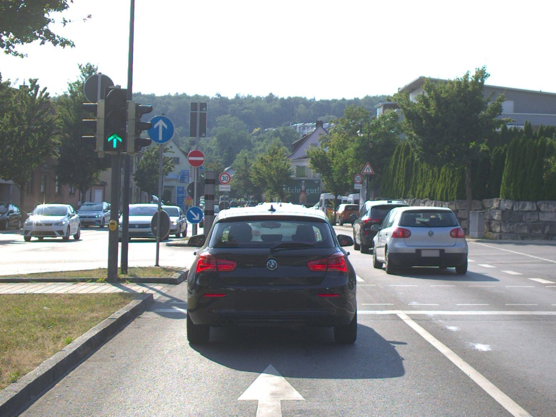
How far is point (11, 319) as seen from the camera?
14.3 metres

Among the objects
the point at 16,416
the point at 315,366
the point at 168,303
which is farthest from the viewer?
the point at 168,303

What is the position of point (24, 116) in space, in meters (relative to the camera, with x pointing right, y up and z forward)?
(-14.41, 5.21, 69.17)

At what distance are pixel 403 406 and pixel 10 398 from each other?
9.41ft

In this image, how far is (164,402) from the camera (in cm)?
925

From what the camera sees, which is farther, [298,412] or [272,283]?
[272,283]

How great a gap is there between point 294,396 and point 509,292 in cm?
1201

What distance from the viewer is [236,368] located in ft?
36.7

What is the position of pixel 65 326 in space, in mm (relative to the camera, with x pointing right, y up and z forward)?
(-2385, -1322, 13705)

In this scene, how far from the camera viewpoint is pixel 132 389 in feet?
32.4

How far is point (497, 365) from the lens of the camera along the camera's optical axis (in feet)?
37.3

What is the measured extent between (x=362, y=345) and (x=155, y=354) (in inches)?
81.7

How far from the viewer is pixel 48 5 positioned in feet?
34.6

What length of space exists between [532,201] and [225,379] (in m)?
42.5

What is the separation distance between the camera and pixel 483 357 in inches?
470

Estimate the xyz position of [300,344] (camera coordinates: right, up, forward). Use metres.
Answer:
(0.23, -1.40, 12.63)

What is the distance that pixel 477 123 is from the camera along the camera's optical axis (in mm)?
54557

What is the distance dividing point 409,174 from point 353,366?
6096cm

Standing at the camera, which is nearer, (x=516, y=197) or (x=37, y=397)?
(x=37, y=397)

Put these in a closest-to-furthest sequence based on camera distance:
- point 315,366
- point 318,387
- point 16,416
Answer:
point 16,416 < point 318,387 < point 315,366

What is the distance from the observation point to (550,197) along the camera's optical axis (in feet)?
166

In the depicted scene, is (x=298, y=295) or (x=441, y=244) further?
(x=441, y=244)

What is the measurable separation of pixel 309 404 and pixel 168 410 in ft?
3.54
